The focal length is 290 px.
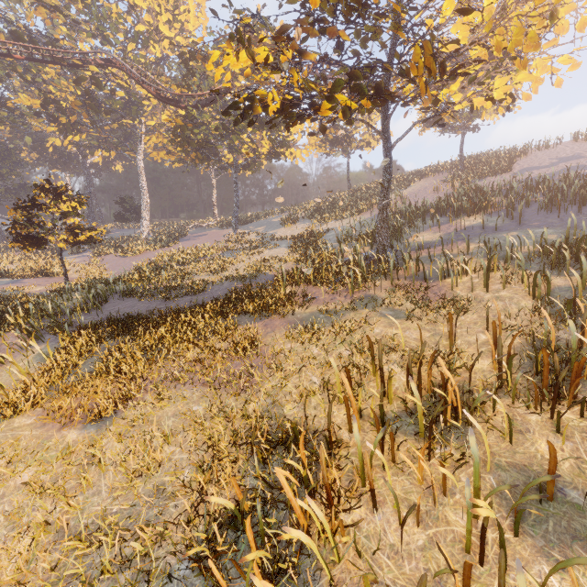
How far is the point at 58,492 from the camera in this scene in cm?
543

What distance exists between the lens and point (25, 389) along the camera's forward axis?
8.39m

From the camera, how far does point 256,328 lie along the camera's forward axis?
375 inches

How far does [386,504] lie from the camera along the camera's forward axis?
3.99 m

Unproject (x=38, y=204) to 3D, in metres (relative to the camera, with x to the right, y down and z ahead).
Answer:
(-16.97, -5.88, 19.50)

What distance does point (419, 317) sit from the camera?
28.0 ft

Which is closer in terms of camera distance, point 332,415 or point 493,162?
point 332,415

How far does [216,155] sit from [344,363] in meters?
37.7

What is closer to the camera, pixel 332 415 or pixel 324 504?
pixel 324 504

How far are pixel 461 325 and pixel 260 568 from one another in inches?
278

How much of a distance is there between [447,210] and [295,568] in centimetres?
2221

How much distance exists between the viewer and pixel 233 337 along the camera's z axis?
8.73m

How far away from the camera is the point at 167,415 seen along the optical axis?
6.73 metres

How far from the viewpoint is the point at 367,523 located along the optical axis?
382 cm

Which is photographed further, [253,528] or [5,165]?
[5,165]

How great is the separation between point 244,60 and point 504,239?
12.5 metres

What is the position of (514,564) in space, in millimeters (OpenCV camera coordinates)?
(2384, 2929, 3172)

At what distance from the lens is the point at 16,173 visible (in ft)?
151

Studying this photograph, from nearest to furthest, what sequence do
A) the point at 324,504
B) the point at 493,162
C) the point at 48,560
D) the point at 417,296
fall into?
the point at 324,504 → the point at 48,560 → the point at 417,296 → the point at 493,162

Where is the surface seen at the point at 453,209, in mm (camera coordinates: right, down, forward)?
(10787, -5656, 19781)

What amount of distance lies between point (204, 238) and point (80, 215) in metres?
16.4

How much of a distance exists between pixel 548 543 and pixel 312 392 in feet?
12.9

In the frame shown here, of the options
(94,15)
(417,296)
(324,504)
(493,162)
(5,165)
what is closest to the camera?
(324,504)
